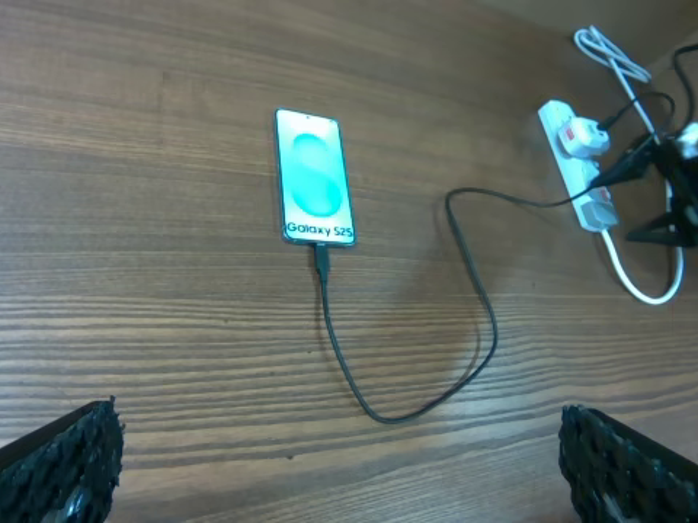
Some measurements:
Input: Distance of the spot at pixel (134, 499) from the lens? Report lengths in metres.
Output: 0.289
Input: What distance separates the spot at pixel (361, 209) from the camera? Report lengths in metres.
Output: 0.467
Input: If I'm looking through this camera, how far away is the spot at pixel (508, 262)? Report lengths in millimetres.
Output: 533
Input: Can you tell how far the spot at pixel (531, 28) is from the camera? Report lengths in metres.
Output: 0.810
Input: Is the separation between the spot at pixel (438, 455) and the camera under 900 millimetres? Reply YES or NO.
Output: YES.
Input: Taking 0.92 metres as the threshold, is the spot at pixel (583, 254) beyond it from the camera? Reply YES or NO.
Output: NO.
